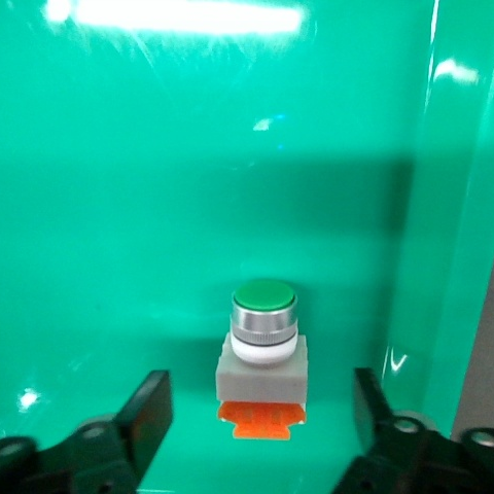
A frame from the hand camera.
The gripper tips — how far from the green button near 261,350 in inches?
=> 1.0 in
